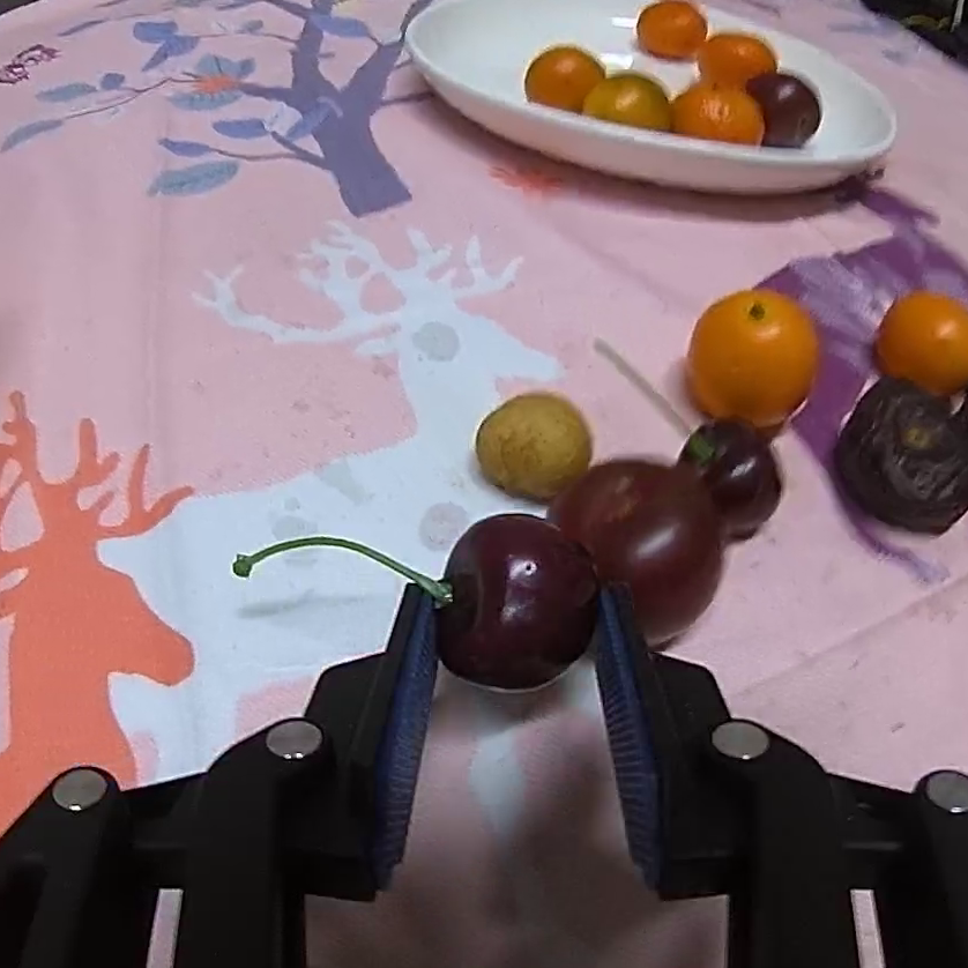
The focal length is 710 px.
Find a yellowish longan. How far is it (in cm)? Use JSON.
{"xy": [533, 444], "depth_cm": 16.5}
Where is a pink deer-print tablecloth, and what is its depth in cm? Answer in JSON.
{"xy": [62, 320], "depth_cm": 20.4}
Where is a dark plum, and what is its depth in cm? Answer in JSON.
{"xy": [787, 109], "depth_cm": 28.7}
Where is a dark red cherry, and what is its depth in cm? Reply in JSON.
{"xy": [515, 617], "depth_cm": 11.5}
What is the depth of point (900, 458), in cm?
17.0
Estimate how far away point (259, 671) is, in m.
0.140
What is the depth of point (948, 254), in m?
0.276
